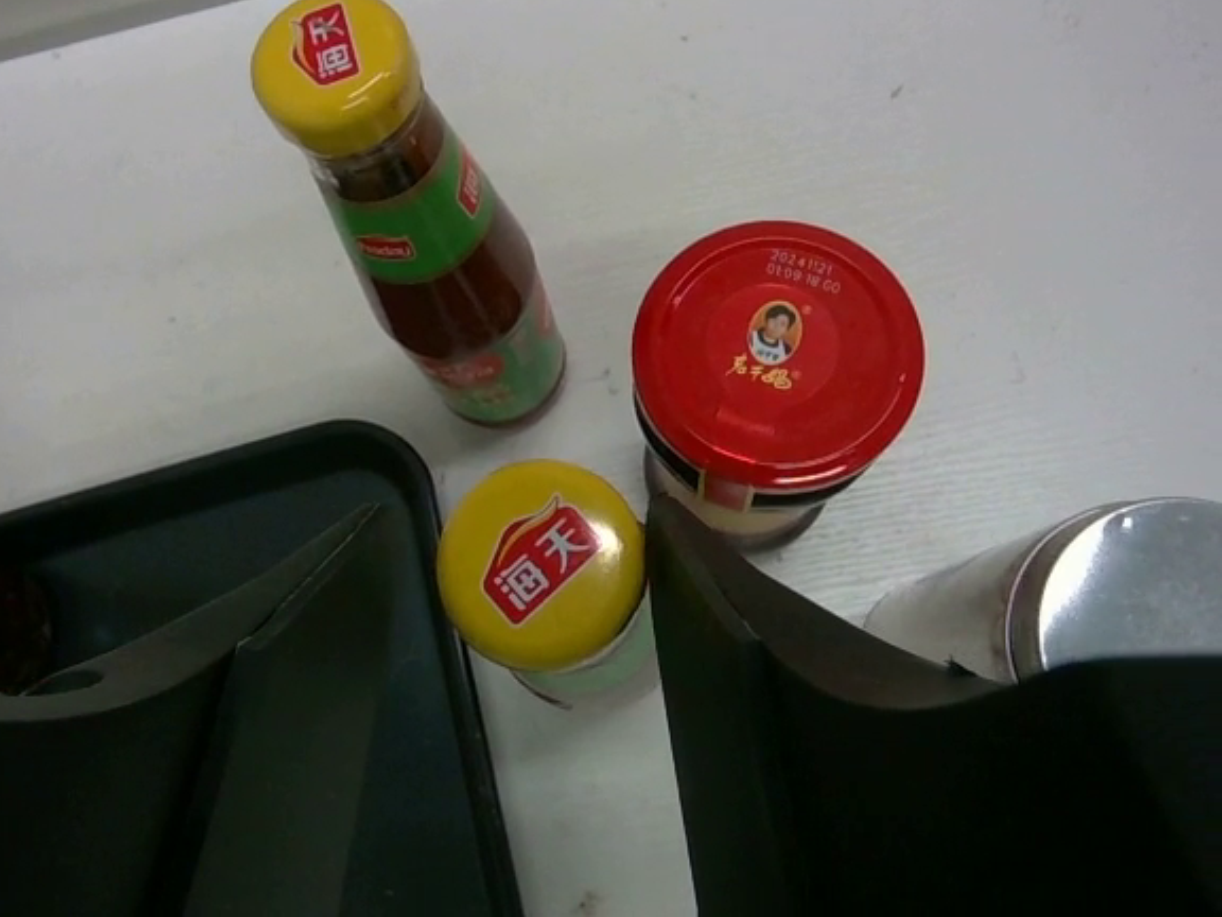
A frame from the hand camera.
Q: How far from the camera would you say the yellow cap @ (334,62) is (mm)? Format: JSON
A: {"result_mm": 163}
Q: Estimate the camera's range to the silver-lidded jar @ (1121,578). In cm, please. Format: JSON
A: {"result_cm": 15.4}
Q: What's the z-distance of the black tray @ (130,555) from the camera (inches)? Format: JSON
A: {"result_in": 13.5}
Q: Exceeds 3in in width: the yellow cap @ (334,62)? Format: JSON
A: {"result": false}
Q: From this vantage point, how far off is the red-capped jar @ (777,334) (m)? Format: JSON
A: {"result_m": 0.192}
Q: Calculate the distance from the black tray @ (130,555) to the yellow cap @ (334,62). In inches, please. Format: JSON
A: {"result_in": 10.0}
